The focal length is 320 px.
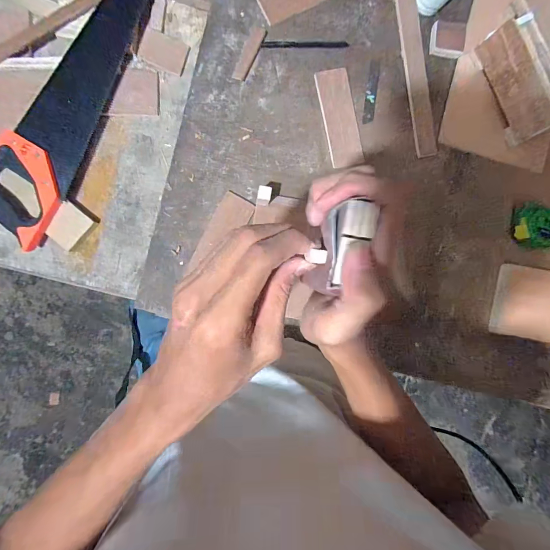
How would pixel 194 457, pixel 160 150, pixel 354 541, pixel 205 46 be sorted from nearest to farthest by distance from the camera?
pixel 354 541, pixel 194 457, pixel 205 46, pixel 160 150

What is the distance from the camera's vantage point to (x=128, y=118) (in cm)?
52.0

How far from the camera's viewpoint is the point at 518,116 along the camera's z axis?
1.583ft

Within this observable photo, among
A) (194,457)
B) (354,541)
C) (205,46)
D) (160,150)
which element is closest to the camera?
(354,541)

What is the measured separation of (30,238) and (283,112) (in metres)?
0.433

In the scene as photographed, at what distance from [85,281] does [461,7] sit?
0.747 meters

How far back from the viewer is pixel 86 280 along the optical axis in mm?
535

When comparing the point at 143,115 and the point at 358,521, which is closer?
the point at 358,521

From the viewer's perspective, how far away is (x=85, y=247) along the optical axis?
0.529 metres

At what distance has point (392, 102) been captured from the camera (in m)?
0.514

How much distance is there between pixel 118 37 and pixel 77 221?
0.289 metres

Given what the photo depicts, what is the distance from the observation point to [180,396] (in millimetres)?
210

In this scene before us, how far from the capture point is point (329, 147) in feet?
1.651

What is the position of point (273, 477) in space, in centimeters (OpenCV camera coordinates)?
(-0.1, 16.1, 25.7)

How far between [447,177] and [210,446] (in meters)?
0.518

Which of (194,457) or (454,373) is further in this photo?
(454,373)

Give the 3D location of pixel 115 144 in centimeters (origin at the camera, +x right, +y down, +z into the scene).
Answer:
(-25.9, -21.1, 52.3)

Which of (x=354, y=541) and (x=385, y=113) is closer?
(x=354, y=541)

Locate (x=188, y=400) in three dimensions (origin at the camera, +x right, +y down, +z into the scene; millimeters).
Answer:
(-56, 81, 209)

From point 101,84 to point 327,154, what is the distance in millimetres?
366

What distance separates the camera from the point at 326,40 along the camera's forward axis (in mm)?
508

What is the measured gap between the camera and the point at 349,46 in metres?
0.511

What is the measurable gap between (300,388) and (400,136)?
41.5cm
